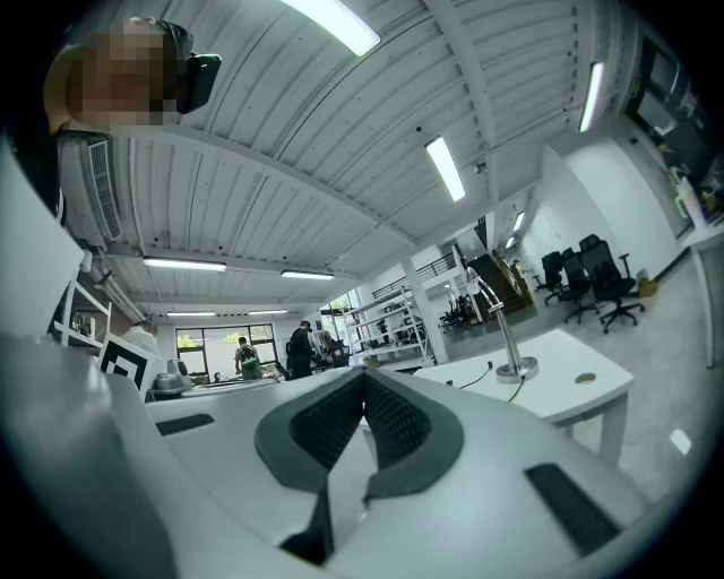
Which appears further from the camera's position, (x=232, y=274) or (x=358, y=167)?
(x=232, y=274)

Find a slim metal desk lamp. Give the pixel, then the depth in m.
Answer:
[510, 342], 0.447 m

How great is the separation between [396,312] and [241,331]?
4.61m

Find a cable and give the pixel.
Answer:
(481, 377)

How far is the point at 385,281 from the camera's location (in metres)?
5.98

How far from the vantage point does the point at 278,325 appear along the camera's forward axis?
198.23 inches

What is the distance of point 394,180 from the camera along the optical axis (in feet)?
7.01

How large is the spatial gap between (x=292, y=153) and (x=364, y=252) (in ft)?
8.65

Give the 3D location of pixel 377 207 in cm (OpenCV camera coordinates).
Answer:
(23.8, -124.2, 258.7)

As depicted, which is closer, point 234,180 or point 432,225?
point 234,180

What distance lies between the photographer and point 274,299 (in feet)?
15.44

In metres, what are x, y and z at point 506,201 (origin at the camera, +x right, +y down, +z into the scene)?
(2.966, -1.720, 2.702)

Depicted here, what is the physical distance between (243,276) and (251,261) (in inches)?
27.06

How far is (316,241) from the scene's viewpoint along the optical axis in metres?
2.97

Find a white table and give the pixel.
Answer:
(566, 390)

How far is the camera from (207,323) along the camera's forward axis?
3.93m

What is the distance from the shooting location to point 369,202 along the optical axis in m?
2.45

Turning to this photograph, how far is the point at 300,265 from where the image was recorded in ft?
11.74

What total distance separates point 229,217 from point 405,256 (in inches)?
144.09

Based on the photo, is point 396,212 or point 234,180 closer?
point 234,180
